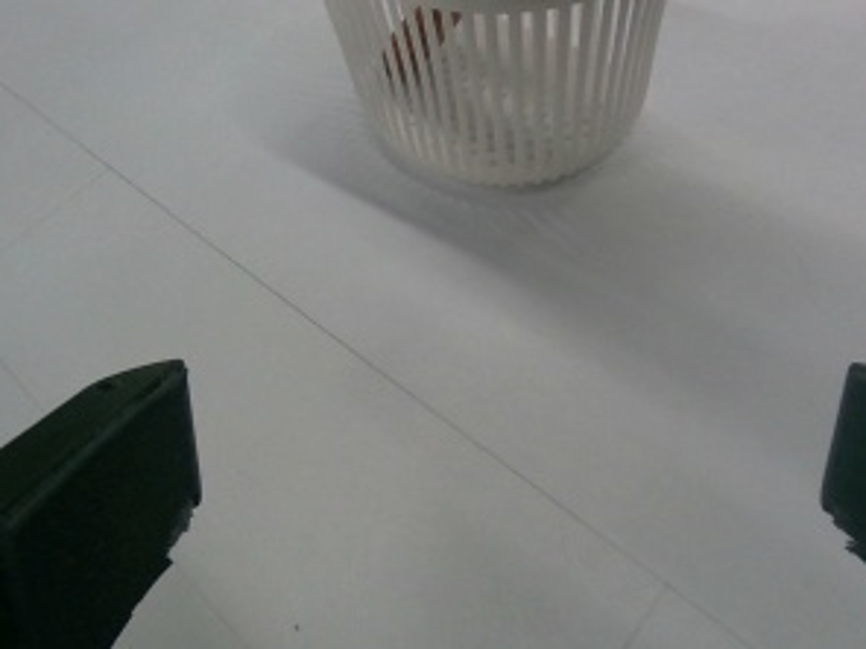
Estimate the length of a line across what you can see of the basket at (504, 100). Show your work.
True span ≈ 11.4 cm
Edges: (358, 95), (645, 95)
Span in pixels = 645 − 358 = 287 px
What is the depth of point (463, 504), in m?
0.20
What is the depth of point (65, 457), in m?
0.07
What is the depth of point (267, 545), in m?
0.20
